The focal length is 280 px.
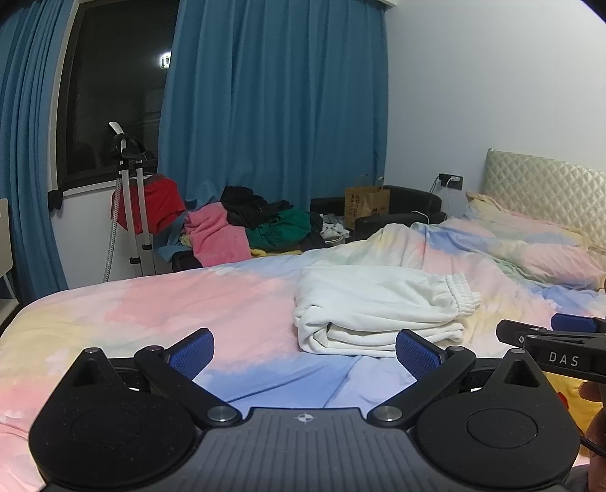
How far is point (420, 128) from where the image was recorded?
1792mm

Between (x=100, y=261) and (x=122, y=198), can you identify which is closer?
(x=122, y=198)

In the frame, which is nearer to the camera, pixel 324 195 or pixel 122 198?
pixel 122 198

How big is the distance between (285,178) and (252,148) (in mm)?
309

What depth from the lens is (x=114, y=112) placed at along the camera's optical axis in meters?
1.357

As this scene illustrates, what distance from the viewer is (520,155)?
46.43 inches

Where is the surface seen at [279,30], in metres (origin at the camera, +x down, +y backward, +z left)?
(-1.686, -1.510, 0.211)

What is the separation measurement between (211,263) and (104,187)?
97.4 centimetres

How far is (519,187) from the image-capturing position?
3.927ft

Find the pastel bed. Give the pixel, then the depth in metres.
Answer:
(152, 314), 0.545 metres

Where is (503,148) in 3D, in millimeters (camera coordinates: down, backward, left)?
(-697, -1297, -1154)

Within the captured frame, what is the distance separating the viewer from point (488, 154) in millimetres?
1355

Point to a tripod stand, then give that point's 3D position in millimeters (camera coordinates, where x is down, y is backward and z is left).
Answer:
(129, 197), at (-307, -1062, 801)

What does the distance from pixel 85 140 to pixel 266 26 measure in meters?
1.470

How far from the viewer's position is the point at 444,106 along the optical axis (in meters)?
1.576

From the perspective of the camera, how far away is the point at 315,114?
1.850 m

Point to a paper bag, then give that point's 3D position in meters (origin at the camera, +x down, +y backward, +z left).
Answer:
[366,201], at (-0.427, -1.815, -0.373)

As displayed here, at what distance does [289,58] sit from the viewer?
5.272 ft

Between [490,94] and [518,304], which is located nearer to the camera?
[518,304]

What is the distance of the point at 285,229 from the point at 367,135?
121.8 cm
